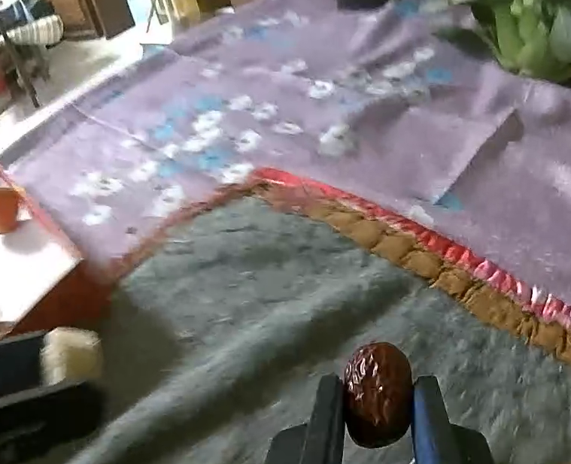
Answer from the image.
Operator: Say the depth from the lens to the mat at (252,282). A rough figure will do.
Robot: ~210 mm
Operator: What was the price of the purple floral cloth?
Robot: The photograph cannot show its price.
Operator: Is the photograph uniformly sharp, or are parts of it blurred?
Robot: Parts of it are blurred.
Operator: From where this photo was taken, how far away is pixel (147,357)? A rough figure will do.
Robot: ~195 mm
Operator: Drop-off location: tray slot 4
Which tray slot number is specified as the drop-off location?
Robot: Slot 4.
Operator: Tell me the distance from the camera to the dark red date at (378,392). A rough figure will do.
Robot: ~110 mm
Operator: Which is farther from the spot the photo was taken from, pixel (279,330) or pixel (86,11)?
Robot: pixel (86,11)
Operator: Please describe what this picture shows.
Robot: A gripper holds a dark red, wrinkled, date-like object above a grey cloth with a red and brown border, which lies on a purple floral cloth.
